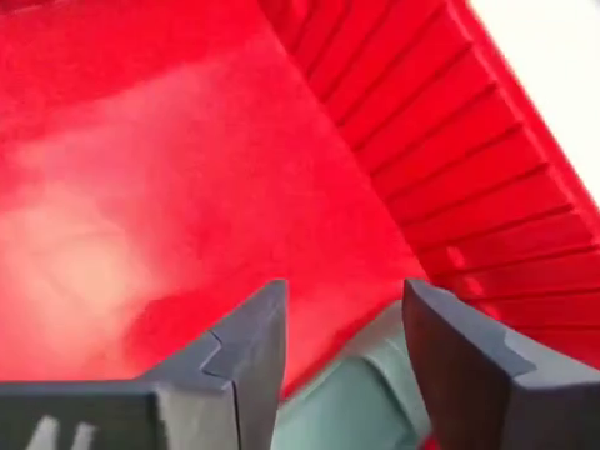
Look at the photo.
Give the 3D distance separating pixel (290, 100) and pixel (260, 396).
[A] 16 centimetres
[B] 8 centimetres
[C] 23 centimetres
[D] 11 centimetres
[C]
Give the 3D distance separating pixel (410, 300) and pixel (594, 410).
[A] 11 centimetres
[B] 23 centimetres
[C] 46 centimetres
[D] 6 centimetres
[D]
Give the 3D distance separating pixel (85, 368) and pixel (183, 43).
[A] 19 centimetres
[B] 40 centimetres
[C] 80 centimetres
[D] 10 centimetres
[A]
pixel (250, 153) or pixel (410, 300) nearer to camera
[A] pixel (410, 300)
[B] pixel (250, 153)
[A]
